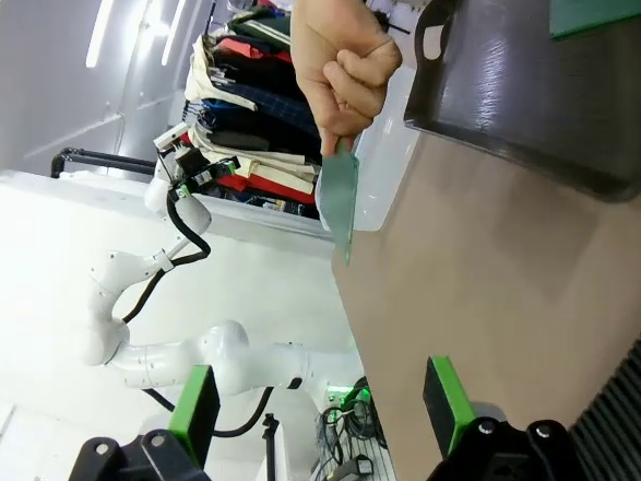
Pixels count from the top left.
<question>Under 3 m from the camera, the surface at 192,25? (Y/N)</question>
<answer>N</answer>
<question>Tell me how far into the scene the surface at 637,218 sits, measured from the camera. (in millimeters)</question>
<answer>Around 229 mm</answer>
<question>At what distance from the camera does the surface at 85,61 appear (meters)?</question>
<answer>Around 2.516 m</answer>
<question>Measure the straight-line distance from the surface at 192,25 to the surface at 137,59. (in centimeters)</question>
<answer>Around 243.3 cm</answer>
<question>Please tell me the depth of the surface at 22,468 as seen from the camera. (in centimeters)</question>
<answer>Around 184.8 cm</answer>
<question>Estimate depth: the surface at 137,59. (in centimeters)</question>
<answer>Around 368.5 cm</answer>
